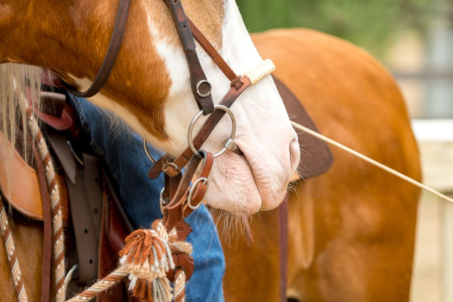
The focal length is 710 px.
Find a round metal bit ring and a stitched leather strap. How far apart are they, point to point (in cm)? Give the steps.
Round metal bit ring: pixel (195, 120), depth ≈ 101.7 cm
Stitched leather strap: pixel (199, 136), depth ≈ 104.2 cm
Difference across the image ≈ 2.2 cm
Depth difference = 104.2 - 101.7 = 2.5 cm
Distance = √(difference across the image² + depth difference²) = √(2.2² + 2.5²) = 3.3 cm
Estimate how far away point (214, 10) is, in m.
1.037
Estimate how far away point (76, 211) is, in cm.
121.3
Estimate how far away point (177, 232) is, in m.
1.072
